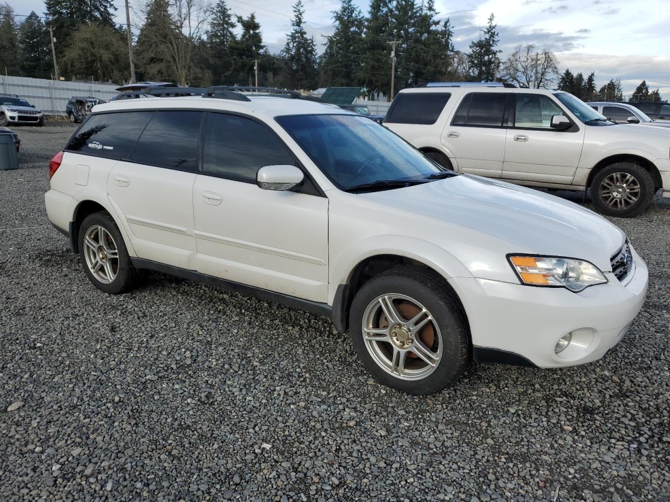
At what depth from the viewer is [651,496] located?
91.2 inches

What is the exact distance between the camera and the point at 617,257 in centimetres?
312

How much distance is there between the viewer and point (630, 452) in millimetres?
2607

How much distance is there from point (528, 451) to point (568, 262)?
1.00 meters

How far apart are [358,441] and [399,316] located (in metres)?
0.74

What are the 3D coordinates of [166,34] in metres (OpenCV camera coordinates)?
(-18.10, -23.26, 56.01)

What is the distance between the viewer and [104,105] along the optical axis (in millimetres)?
4798

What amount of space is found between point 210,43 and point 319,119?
81.8 m

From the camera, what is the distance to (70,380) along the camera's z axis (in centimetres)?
325

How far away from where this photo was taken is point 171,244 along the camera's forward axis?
4.09m

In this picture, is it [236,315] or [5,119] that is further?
[5,119]

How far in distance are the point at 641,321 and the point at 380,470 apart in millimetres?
2839

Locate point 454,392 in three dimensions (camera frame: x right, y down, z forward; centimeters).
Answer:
(72, 85, 315)

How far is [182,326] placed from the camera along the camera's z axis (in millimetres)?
4064

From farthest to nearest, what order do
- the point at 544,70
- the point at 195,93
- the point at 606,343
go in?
the point at 544,70 → the point at 195,93 → the point at 606,343

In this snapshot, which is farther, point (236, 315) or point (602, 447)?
point (236, 315)

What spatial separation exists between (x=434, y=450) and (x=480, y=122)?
7.13 m

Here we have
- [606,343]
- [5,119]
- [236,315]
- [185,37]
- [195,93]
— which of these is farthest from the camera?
[185,37]

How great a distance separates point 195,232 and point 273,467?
1.98m

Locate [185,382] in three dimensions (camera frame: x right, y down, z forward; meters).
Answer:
(-0.93, 0.82, 3.24)

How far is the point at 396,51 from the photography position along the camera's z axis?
7346cm

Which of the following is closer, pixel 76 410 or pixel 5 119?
pixel 76 410

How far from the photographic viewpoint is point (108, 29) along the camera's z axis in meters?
58.4
